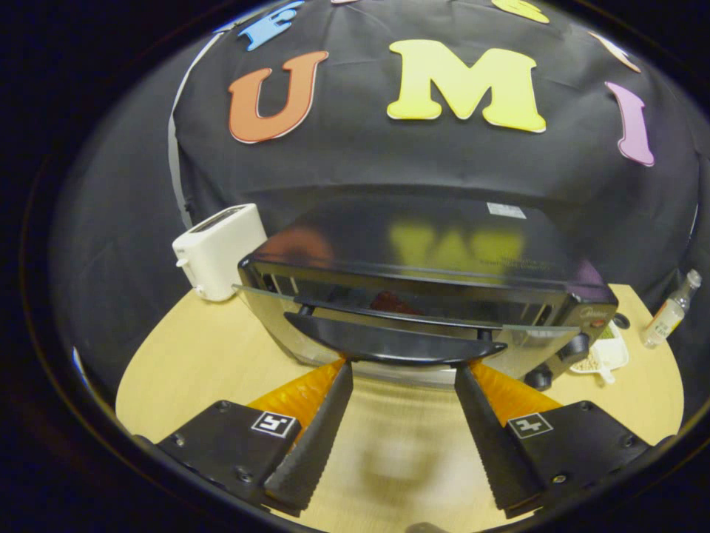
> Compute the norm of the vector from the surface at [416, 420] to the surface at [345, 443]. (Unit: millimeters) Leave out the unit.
90
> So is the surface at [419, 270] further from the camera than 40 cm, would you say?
no
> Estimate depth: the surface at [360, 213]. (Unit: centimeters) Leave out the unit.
27.7
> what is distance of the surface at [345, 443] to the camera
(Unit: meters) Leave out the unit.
0.197
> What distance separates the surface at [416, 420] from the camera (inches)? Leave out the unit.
8.4
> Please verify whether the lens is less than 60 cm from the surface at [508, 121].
yes
